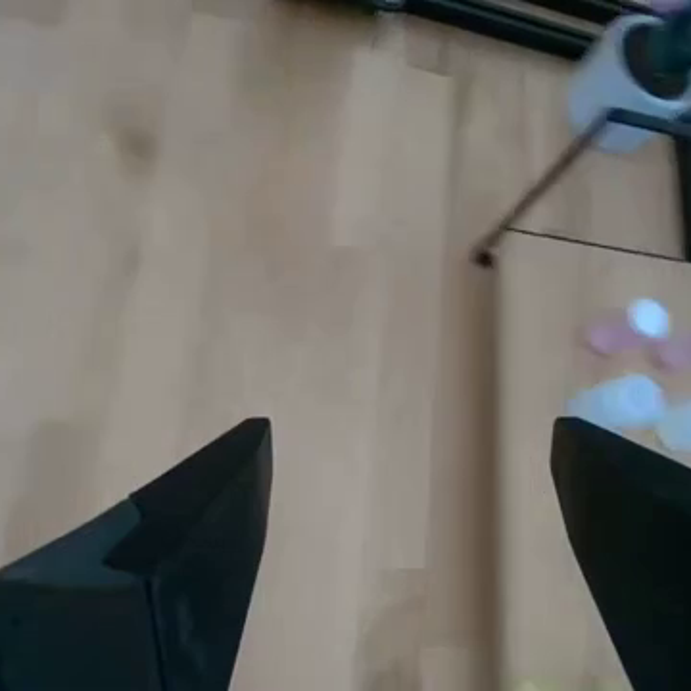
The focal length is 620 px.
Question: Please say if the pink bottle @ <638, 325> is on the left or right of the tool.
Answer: right

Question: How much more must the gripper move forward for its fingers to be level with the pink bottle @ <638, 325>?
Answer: around 303 mm

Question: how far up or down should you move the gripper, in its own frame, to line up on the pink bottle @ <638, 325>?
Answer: 84 mm down

